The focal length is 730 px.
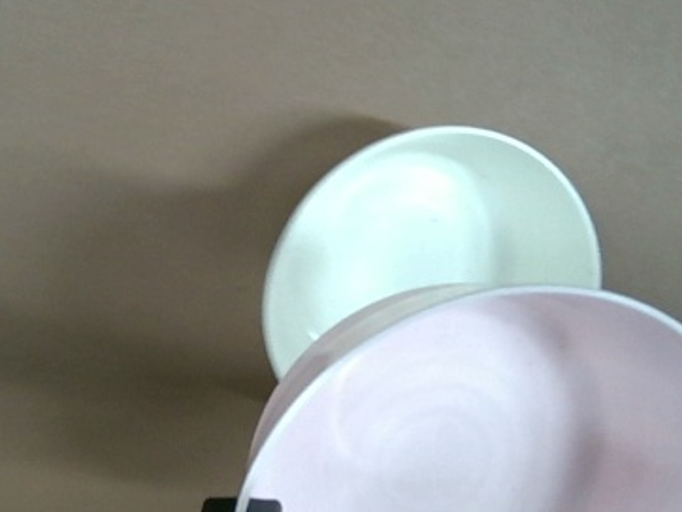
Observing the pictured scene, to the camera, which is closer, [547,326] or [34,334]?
[547,326]

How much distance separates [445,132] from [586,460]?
0.115 m

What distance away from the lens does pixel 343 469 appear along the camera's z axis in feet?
0.600

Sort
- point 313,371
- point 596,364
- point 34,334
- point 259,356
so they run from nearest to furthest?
point 313,371 < point 596,364 < point 34,334 < point 259,356

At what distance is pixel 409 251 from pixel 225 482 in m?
0.119

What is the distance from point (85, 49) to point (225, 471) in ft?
0.549

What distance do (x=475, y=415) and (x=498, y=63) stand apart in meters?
0.144

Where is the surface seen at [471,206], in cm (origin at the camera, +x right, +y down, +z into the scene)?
(4.7, -1.8, 27.0)

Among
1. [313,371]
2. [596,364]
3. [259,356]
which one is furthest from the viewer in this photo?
[259,356]

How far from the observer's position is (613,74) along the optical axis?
0.286 meters

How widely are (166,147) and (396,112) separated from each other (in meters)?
0.084

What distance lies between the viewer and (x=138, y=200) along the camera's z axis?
0.845ft

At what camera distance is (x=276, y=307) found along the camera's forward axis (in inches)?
10.18

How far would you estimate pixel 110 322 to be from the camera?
0.265m

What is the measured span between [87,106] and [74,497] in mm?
151

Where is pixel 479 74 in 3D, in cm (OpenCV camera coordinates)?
(5.0, -6.6, 27.5)

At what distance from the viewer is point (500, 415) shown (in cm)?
18.6

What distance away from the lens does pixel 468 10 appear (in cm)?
26.8

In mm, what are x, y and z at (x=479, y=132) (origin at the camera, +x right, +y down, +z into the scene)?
(45, -40, 248)

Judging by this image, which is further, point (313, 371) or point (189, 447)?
point (189, 447)

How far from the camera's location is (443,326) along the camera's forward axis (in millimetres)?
178

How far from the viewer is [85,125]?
248mm

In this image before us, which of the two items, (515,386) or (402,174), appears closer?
(515,386)
